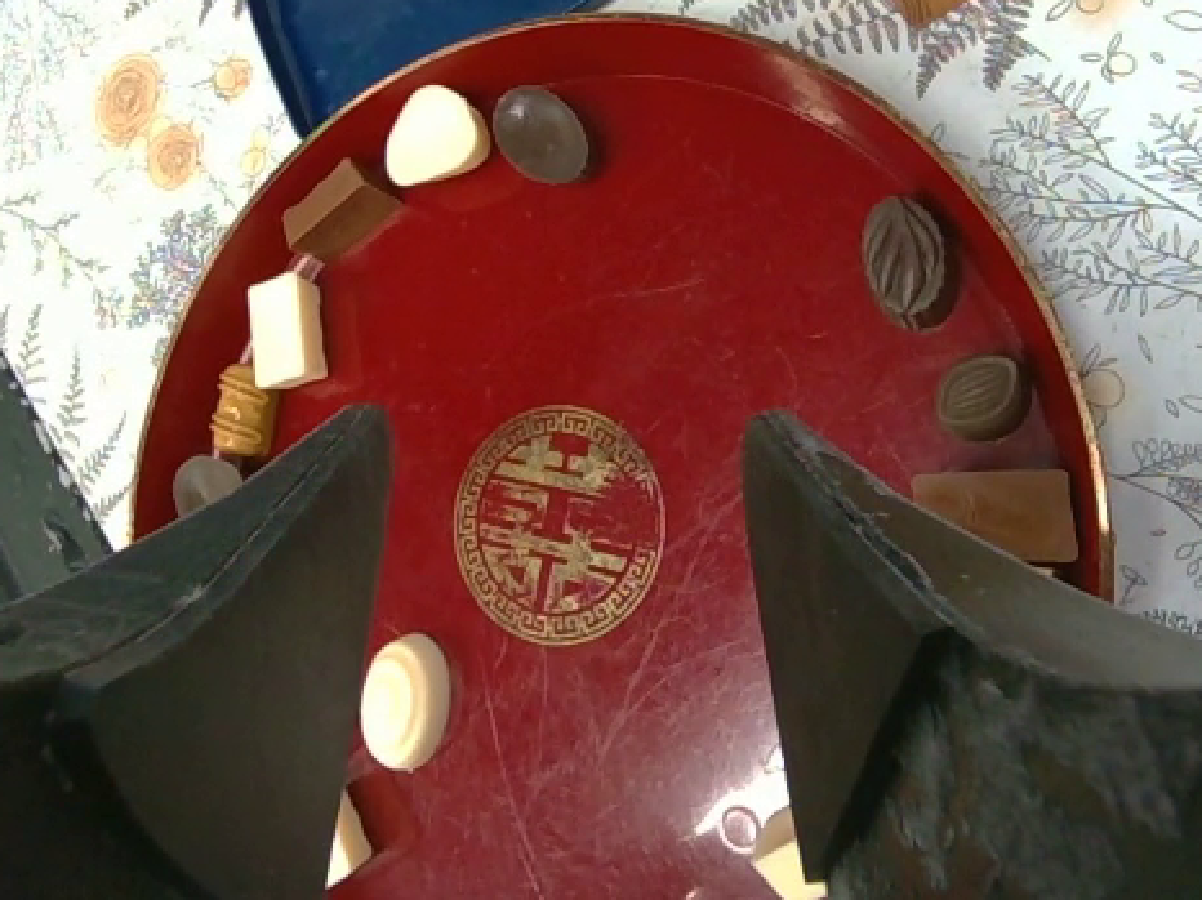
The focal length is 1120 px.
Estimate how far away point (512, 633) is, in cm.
33.1
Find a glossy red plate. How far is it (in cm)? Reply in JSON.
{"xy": [571, 326], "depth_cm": 34.2}
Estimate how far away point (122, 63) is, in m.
0.462
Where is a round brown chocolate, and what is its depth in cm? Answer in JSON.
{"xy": [981, 388], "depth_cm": 27.5}
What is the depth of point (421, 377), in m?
0.363
